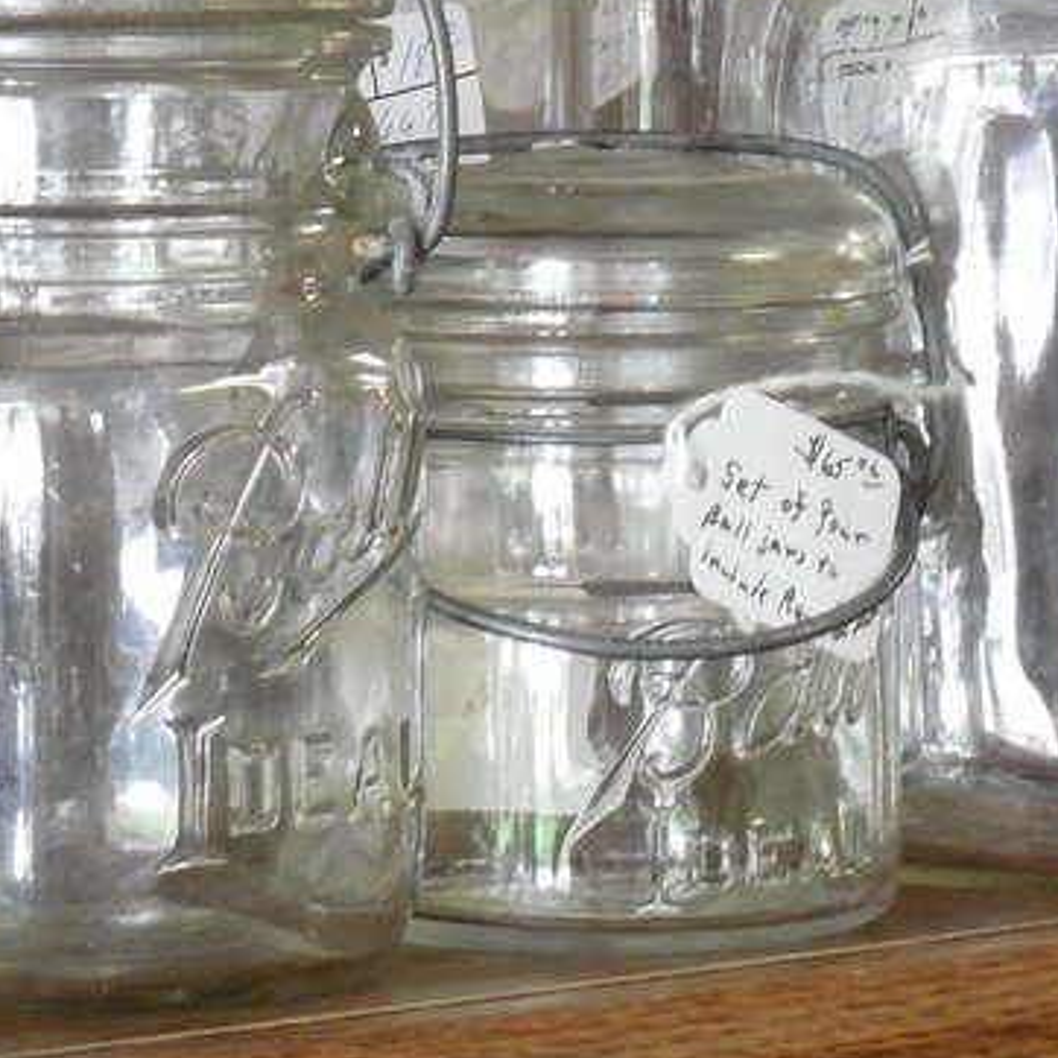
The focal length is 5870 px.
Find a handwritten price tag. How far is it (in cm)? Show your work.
Position in the image: (784, 515)
Edge pixels: (711, 416), (872, 656)
Apparent span = √((872 - 711)² + (656 - 416)²) = 289 px
Actual span ≈ 4.1 cm
Distance from the camera = focal length · actual span / apparent span = 5870 · 4.1 / 289 = 83.3 cm
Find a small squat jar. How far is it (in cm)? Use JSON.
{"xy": [77, 445], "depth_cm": 78.5}
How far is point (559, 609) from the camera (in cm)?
83.0
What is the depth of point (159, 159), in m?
0.79
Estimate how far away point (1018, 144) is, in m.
0.88
